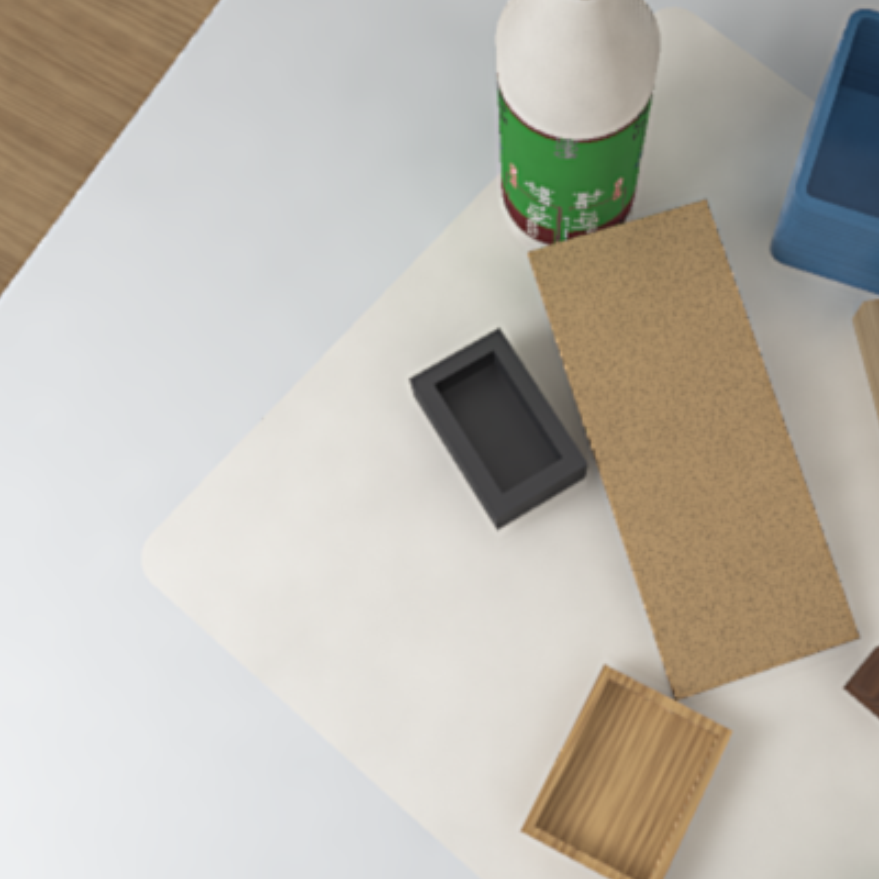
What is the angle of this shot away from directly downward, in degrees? 17
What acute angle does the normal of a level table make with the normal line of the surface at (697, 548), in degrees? 8
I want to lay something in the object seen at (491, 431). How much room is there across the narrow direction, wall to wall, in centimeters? 3.3
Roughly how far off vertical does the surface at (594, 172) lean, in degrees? 0
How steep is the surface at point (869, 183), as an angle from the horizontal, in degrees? 0
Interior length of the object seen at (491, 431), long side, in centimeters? 6.2
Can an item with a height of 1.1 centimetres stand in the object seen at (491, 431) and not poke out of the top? Yes.
